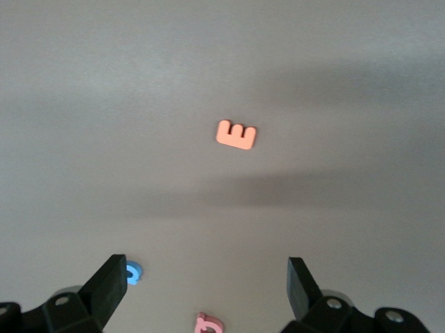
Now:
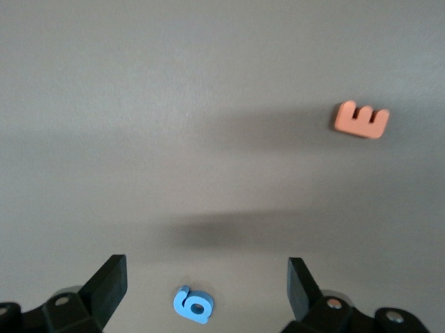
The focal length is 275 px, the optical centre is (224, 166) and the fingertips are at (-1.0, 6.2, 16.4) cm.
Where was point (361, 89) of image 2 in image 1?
[235, 111]
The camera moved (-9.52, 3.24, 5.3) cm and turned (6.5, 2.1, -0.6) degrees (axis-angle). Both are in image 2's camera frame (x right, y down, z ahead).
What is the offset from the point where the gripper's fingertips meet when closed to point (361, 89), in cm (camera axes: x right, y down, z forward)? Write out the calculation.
In image 1: (235, 111)
Lens distortion: small
Without the rotation = (235, 111) rotated by (-6.5, -2.1, 0.6) degrees = (225, 143)
Disparity in x = 225 - 361 = -136 px
Pixels from centre = 225 - 224 = 1 px
Depth = (focal length · move right - pixels from centre · move ahead) / disparity = (275 · (-9.52) - 1 · 5.3) / (-136) = (-2618 - 5.3) / (-136) = -2623.3 / (-136) = 19.3 cm
Right of the camera = (x - centre x) · depth / focal length = (361 - 224) · 19.3 / 275 = 9.6 cm
Down from the camera = (y - centre y) · depth / focal length = (89 - 166) · 19.3 / 275 = -5.4 cm
Offset = (right, down, depth) - fingertips = (9.6, -5.4, 19.3) - (-1.0, 6.2, 16.4) = (10.6, -11.6, 2.9) cm
If I closed now, would that point be between the fingertips? no
